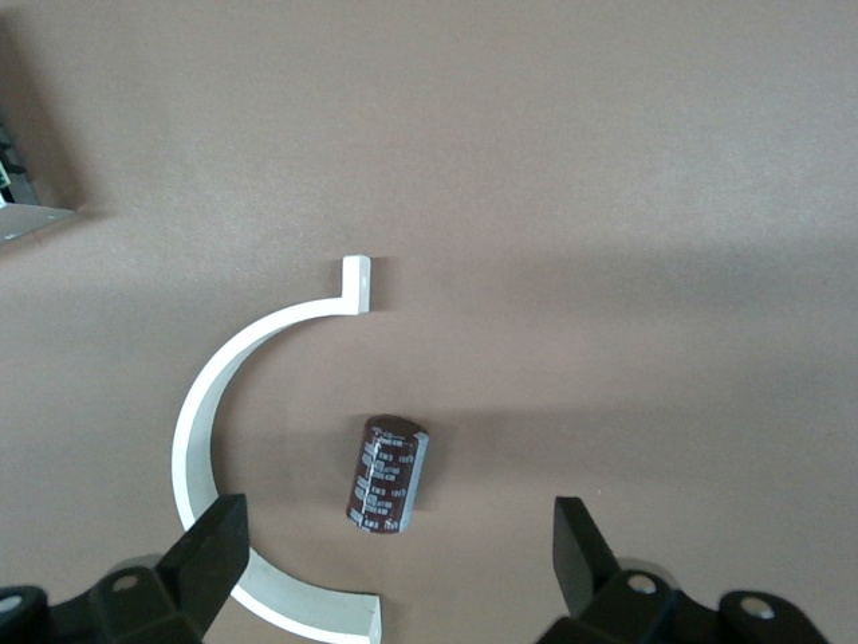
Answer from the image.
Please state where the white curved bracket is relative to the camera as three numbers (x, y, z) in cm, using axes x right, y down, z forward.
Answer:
(-6.0, 13.9, 25.3)
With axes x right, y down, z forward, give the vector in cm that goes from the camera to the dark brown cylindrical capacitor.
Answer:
(-1.9, 6.2, 22.7)
